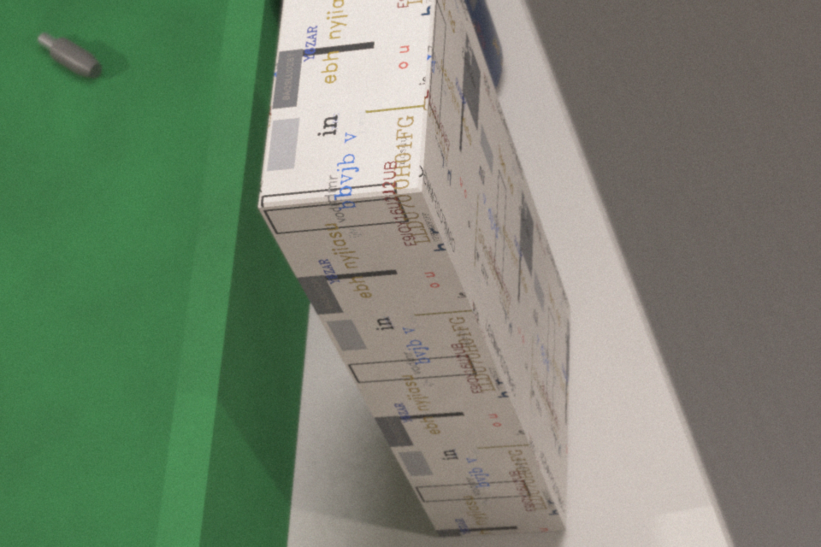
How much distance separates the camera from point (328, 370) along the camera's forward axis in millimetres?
673

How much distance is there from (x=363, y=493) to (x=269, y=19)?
0.543ft

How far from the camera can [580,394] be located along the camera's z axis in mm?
643

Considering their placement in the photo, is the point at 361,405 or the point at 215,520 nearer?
the point at 215,520

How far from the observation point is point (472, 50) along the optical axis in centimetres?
53.8

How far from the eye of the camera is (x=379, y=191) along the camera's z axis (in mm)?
468

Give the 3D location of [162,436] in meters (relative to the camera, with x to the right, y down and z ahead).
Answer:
(-0.085, 0.056, 0.672)

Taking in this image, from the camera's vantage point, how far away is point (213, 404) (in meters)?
0.59

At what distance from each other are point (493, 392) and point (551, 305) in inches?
3.38

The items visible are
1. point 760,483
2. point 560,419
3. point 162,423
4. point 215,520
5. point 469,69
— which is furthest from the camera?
point 760,483

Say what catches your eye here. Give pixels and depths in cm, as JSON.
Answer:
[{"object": "plug", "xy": [71, 55], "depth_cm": 76.7}]

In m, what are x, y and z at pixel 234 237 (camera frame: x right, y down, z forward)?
(-0.055, -0.011, 0.618)

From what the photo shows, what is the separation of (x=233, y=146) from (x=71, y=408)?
4.66 inches

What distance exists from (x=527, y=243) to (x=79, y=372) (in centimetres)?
18.8

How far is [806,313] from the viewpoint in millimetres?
1677

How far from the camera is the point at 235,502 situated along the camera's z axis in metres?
0.59

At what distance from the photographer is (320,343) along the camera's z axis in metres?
0.68

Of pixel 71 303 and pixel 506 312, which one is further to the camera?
pixel 71 303
